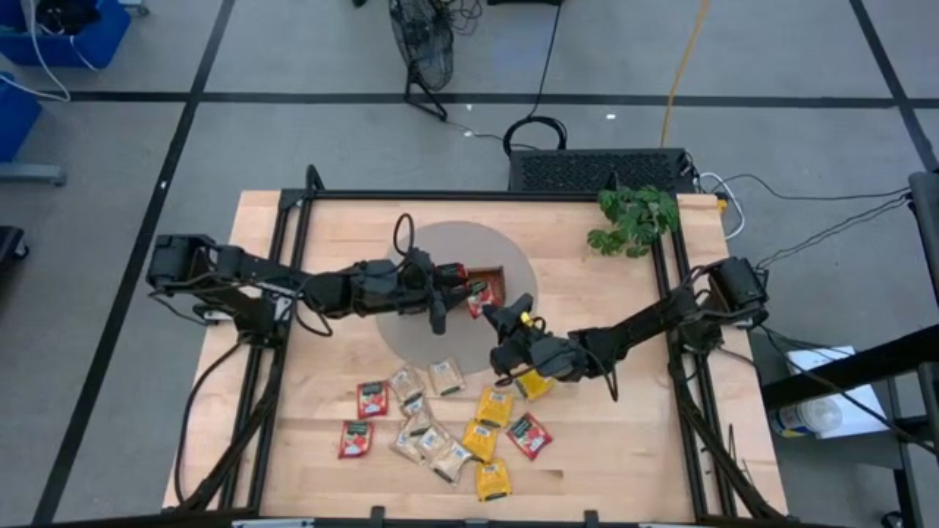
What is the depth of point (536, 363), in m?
0.819
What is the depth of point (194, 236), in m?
0.704
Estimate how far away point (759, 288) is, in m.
0.659
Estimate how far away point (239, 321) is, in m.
0.882
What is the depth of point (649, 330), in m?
0.717
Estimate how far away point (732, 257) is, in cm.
69.1
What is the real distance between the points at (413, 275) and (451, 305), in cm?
10.3
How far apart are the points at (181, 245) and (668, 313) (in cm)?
72.9
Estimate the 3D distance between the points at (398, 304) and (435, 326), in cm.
8.3
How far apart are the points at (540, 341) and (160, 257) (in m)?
0.607
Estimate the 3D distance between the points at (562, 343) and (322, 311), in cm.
41.3
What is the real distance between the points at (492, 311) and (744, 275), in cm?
41.2
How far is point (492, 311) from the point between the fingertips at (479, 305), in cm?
3.5
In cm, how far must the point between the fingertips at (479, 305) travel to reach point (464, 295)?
4.4
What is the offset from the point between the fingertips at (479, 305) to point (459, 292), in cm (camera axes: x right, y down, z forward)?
-3.6, -2.8, -3.7
